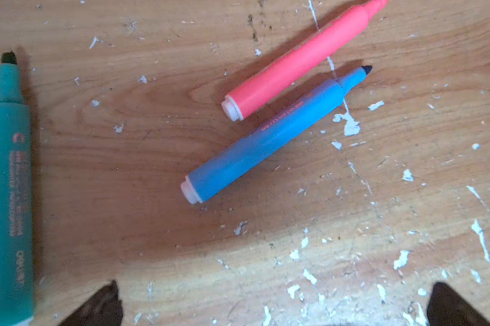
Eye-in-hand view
**Question:** If the blue pen located at (245, 154) and the green pen located at (11, 276) are sorted by x with reverse=False, which ends up last, the green pen located at (11, 276) or the blue pen located at (245, 154)?
1: the blue pen 2: the green pen
**Answer:** 1: the blue pen

**Question:** If every pixel's y is replaced by the image height minus y, which side of the blue pen located at (245, 154) does the green pen located at (11, 276) land on, left or right?
1: right 2: left
**Answer:** 2: left

**Question:** If this image were a map with north pointing up, which of the green pen located at (11, 276) or the pink pen located at (245, 99) would lie further north?
1: the pink pen 2: the green pen
**Answer:** 1: the pink pen

